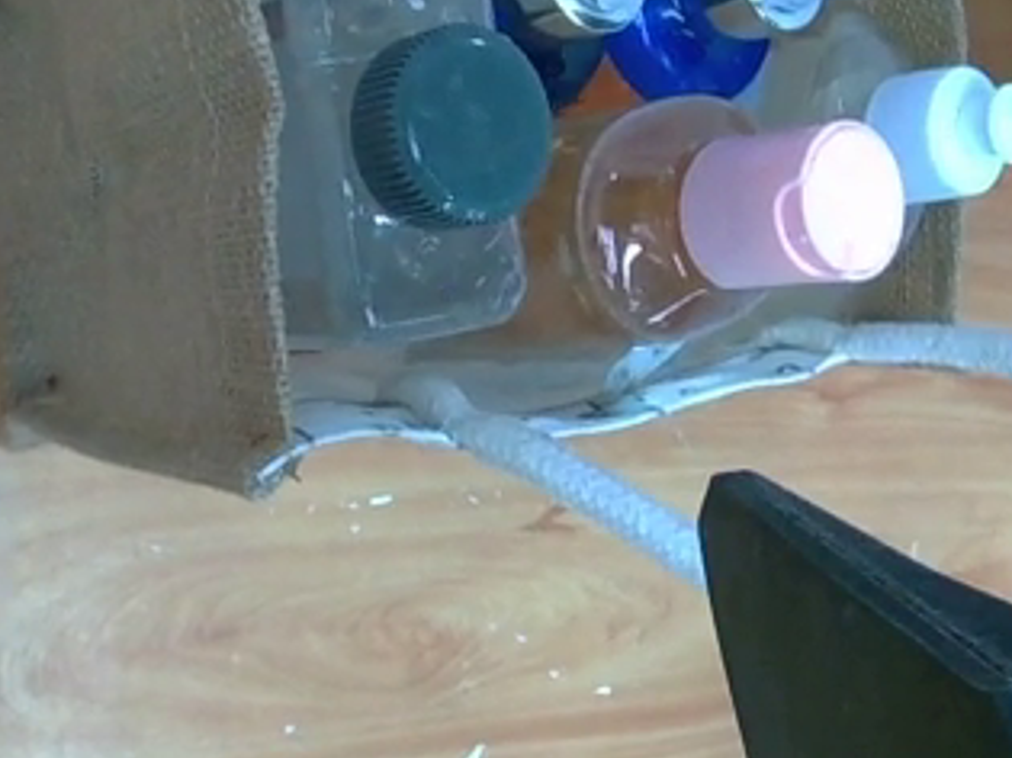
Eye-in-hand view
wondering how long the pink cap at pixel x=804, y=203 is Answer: 4.1 cm.
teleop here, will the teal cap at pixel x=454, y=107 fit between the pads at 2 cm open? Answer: No.
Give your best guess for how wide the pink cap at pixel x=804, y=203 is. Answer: 2.8 cm.
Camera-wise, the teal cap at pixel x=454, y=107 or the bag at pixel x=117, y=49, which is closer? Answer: The teal cap.
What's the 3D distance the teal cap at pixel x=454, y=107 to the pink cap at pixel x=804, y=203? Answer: 6.8 cm.
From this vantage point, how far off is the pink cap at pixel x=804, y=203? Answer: 22.7 cm.
